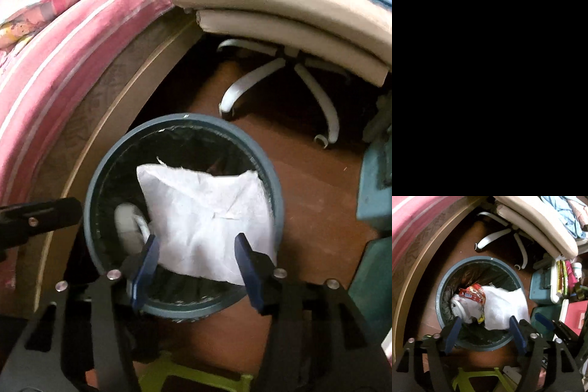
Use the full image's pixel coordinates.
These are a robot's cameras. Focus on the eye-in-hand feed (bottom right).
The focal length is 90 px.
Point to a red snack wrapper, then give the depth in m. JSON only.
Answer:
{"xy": [473, 292], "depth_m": 0.438}

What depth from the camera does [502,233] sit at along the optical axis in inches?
20.13

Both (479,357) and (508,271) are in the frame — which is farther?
(479,357)

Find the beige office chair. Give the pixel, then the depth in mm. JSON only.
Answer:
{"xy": [538, 229], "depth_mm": 244}

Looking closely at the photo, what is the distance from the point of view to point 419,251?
7.67 inches

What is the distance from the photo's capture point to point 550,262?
1.825 ft

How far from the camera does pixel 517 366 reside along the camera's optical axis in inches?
24.14

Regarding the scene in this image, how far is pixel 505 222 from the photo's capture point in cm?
52.1

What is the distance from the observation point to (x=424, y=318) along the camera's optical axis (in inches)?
15.79

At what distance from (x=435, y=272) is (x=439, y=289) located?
1.110 feet

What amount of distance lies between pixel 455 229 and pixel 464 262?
50.1 centimetres

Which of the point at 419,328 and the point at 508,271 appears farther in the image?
the point at 419,328

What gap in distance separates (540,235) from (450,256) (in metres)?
0.491

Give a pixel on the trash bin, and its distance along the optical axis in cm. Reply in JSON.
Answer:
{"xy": [443, 280], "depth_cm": 19.6}

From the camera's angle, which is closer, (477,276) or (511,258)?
(477,276)

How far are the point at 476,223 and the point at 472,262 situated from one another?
1.922 feet

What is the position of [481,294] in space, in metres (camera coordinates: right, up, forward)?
(-0.040, -0.004, 0.447)

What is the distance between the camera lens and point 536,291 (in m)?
0.641

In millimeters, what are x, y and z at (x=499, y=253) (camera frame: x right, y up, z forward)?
(71, 295, 628)

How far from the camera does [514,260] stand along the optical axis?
2.219ft

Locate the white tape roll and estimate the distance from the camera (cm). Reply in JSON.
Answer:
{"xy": [457, 308], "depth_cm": 37.8}
